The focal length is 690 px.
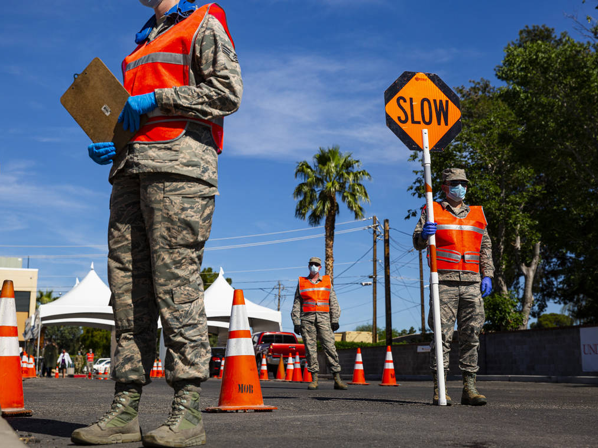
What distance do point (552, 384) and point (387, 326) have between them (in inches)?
610

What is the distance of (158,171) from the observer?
338 cm

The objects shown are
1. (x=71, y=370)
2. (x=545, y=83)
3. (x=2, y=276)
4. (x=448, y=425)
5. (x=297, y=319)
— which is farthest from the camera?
(x=2, y=276)

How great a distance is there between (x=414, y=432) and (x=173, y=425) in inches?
53.4

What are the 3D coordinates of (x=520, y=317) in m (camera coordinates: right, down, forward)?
(8.20, 3.48, 25.51)

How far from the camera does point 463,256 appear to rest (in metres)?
6.92

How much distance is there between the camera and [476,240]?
707 centimetres

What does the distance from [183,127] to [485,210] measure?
83.5ft

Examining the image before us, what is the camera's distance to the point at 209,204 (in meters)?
3.51

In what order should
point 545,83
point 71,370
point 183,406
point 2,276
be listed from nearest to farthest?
point 183,406 < point 545,83 < point 71,370 < point 2,276

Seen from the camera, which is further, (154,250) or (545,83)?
(545,83)

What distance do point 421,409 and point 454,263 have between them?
1762 mm

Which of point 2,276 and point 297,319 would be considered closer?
point 297,319

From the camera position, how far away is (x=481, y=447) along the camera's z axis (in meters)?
3.18

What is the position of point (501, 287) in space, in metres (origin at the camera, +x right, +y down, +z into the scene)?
(8.79, 2.76, 29.90)

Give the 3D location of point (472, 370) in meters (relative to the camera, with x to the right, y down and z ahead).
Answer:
(1.73, 1.45, 6.84)

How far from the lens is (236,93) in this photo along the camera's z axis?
3605 mm

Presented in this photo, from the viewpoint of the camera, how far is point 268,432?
12.3 feet

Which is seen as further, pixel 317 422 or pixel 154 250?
pixel 317 422

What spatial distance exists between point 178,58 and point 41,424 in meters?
2.49

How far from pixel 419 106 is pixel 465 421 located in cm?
341

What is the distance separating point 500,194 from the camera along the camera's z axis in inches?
1117

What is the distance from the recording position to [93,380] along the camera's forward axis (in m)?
19.1
